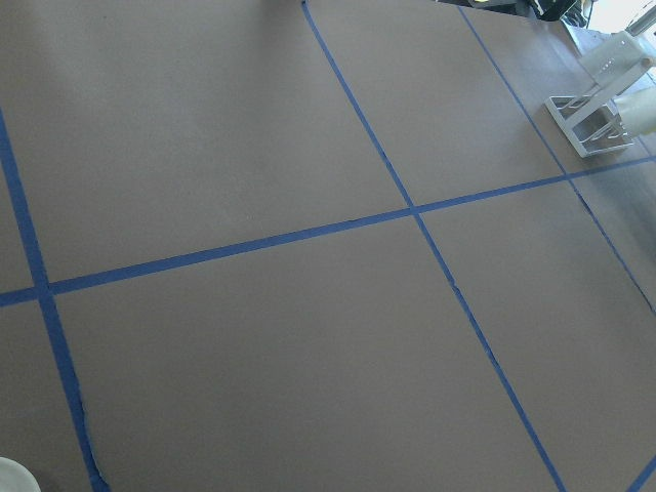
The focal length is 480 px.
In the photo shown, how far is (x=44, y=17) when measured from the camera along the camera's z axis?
0.45 metres

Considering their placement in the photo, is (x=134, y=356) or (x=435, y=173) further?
(x=435, y=173)

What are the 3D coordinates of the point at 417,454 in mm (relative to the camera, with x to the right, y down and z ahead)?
(81, 187, 433)

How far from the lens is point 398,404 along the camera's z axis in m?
0.45

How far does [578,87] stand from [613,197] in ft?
1.01

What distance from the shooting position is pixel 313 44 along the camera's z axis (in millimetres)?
641

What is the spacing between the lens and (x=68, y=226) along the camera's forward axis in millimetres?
376

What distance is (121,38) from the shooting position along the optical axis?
0.49m

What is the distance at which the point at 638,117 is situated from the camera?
0.81 meters

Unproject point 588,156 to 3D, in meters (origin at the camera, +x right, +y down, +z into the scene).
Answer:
(0.493, -0.175, 0.901)

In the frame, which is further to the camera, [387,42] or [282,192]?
[387,42]

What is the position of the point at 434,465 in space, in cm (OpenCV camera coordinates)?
(9.7, 19.9, 43.6)

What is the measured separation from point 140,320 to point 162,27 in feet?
1.11

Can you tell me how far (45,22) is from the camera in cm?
45.3

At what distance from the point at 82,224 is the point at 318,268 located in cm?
21.3

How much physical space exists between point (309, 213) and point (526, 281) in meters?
0.32

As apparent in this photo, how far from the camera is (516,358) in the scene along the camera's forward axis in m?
0.55

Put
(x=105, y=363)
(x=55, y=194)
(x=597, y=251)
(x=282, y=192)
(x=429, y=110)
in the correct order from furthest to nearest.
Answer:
1. (x=597, y=251)
2. (x=429, y=110)
3. (x=282, y=192)
4. (x=55, y=194)
5. (x=105, y=363)

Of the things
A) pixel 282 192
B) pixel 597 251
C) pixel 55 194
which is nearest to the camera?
pixel 55 194

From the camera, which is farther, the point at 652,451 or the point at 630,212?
the point at 630,212

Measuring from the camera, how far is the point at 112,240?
389mm

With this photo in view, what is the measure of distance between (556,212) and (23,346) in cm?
71.7

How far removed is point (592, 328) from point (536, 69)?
577mm
